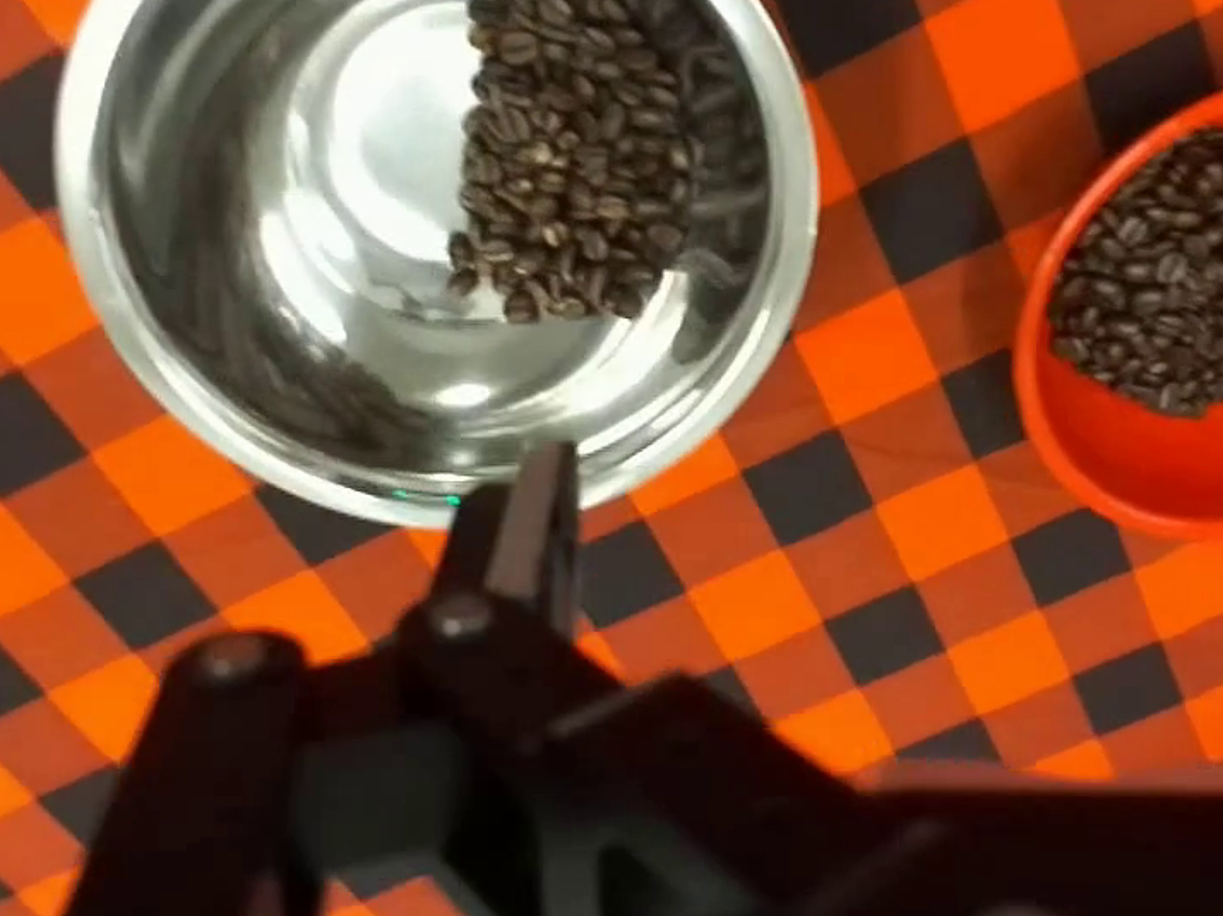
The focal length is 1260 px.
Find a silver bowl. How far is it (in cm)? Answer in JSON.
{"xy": [273, 64], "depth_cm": 37.9}
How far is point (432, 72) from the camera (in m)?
0.398
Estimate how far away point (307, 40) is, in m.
0.383
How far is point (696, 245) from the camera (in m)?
0.395
